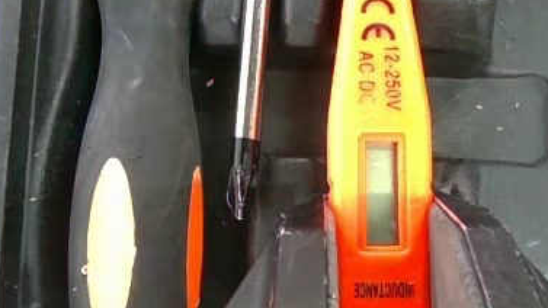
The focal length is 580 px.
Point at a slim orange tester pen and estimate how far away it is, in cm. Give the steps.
Location: (374, 111)
Edges: (328, 158), (432, 156)
Size in pixels = sqrt((432 - 328)^2 + (158 - 156)^2) = 104 px
Real size ≈ 1.7 cm
Depth = focal length * real size / size in pixels = 580 * 1.7 / 104 = 9.5 cm
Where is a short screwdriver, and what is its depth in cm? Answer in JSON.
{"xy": [134, 254], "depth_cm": 10.2}
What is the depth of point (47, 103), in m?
0.108
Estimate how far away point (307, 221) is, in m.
0.088
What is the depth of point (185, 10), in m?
0.111
